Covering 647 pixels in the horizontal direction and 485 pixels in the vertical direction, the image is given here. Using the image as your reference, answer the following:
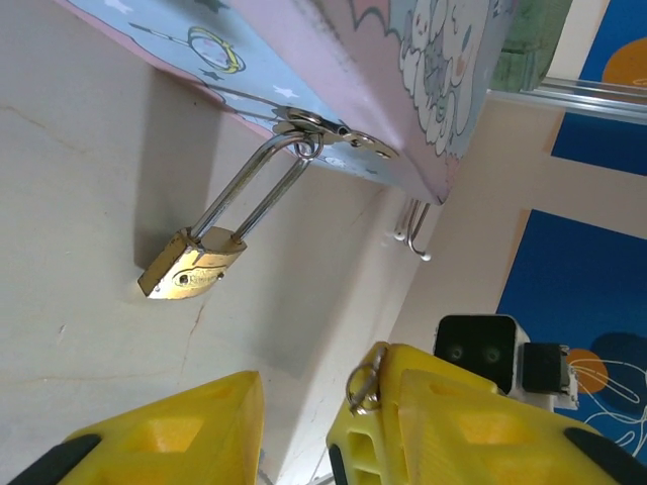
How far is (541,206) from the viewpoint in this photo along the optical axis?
0.671 meters

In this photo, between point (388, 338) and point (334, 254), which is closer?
point (334, 254)

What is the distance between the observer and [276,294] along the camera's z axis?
0.228 meters

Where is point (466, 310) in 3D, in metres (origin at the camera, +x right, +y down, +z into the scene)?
(0.228, 0.110, 0.635)

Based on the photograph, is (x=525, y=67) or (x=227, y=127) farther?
(x=525, y=67)

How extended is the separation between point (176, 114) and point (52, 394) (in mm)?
95

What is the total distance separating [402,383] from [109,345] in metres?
0.100

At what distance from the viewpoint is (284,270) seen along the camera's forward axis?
0.746ft

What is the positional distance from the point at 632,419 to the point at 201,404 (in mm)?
664

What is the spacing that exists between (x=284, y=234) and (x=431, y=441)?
156 mm

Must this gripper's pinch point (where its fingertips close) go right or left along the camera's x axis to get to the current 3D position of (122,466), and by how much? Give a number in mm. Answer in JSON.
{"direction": "left", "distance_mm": 32}

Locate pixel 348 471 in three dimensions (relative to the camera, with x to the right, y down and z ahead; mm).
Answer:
(8, 75, 129)

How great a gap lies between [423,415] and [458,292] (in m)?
0.613

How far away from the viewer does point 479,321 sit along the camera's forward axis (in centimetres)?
20.6

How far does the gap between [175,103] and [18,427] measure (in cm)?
10.7

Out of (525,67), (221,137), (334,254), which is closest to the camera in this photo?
(221,137)

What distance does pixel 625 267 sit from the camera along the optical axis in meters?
0.603

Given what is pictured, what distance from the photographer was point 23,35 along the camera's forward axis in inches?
3.38

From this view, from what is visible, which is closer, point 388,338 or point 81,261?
point 81,261

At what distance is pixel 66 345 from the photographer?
0.119m

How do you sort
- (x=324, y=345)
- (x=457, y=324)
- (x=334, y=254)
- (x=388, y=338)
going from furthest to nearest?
(x=388, y=338) > (x=324, y=345) > (x=334, y=254) > (x=457, y=324)

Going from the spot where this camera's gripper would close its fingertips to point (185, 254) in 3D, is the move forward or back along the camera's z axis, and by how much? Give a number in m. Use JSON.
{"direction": "forward", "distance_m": 0.032}

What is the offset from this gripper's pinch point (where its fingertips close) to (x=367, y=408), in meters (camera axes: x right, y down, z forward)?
(0.011, 0.015, 0.025)

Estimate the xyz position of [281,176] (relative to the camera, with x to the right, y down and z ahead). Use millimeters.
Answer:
(-21, -32, 193)

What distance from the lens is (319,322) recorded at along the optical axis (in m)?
0.305

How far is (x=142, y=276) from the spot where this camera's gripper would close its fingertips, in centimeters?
7.7

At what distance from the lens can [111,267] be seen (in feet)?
0.408
